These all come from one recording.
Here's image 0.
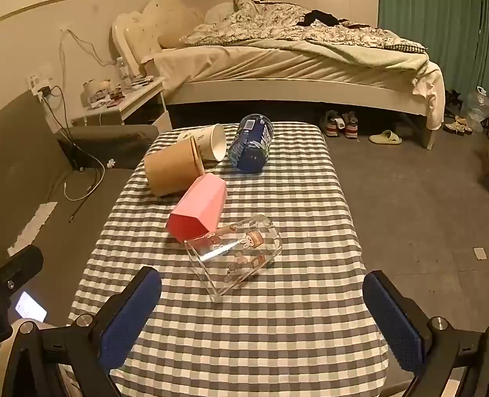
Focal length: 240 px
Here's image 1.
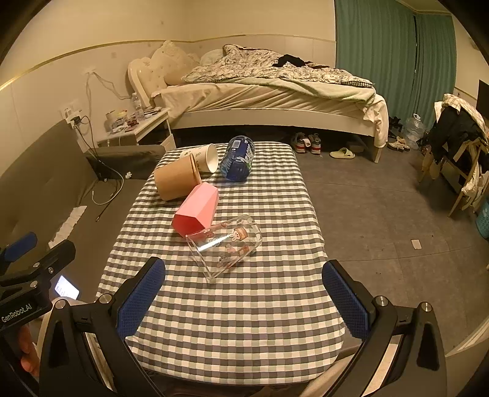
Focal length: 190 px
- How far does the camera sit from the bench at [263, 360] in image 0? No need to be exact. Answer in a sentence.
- The estimated depth of the bench at [263, 360] in image 0 from the camera is 0.20 meters.
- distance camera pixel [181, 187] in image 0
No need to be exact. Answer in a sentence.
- Relative to the camera, pixel [181, 187] in image 0 sits at a depth of 0.37 meters.
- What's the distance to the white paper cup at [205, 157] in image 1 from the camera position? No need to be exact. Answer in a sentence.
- The distance between the camera and the white paper cup at [205, 157] in image 1 comes out to 0.41 meters.
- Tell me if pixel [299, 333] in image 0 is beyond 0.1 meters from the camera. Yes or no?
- Yes
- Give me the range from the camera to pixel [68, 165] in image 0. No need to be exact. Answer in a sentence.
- By my estimate, pixel [68, 165] in image 0 is 0.88 meters from the camera.
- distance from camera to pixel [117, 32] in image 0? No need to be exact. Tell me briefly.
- Pixel [117, 32] in image 0 is at a depth of 1.08 meters.
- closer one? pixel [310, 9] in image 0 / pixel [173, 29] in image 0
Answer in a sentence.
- In the comparison between pixel [310, 9] in image 0 and pixel [173, 29] in image 0, the closer to the camera is pixel [173, 29] in image 0.
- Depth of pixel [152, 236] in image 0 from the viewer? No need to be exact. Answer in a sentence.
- The camera is separated from pixel [152, 236] in image 0 by 0.34 meters.
